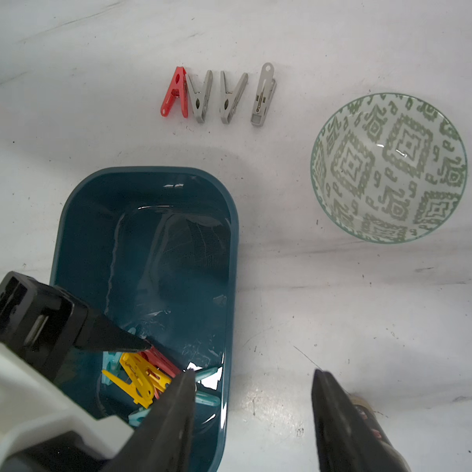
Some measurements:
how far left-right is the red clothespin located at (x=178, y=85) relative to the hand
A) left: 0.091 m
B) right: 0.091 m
A) left: 0.091 m
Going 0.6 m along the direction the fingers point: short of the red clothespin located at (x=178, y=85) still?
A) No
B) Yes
A) No
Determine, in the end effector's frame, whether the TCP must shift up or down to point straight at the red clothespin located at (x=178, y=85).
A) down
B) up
B) up
